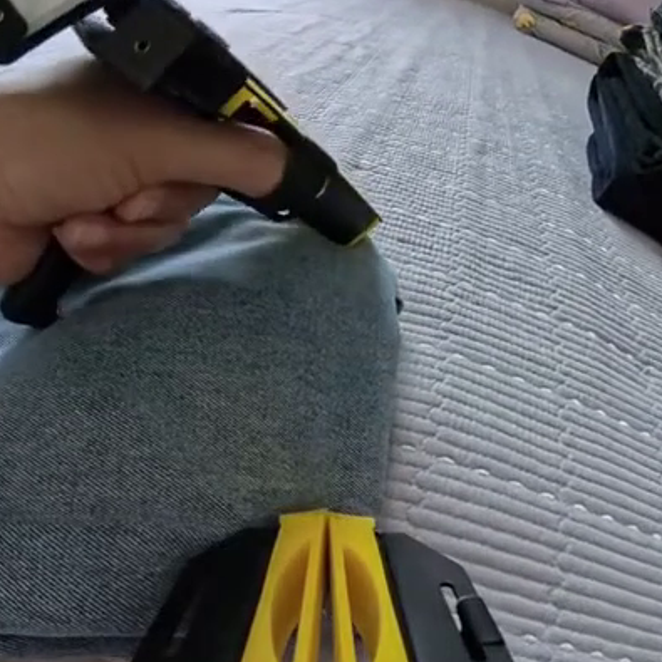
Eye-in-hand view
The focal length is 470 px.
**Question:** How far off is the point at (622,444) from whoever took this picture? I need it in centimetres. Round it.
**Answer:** 21 cm

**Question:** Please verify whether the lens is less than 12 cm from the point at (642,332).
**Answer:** No

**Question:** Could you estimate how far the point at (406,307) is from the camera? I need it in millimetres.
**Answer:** 242 mm

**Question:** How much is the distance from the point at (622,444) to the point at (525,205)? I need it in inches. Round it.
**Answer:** 9 in

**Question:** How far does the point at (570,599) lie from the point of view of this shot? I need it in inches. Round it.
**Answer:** 6 in

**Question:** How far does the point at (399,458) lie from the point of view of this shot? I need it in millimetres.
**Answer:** 179 mm

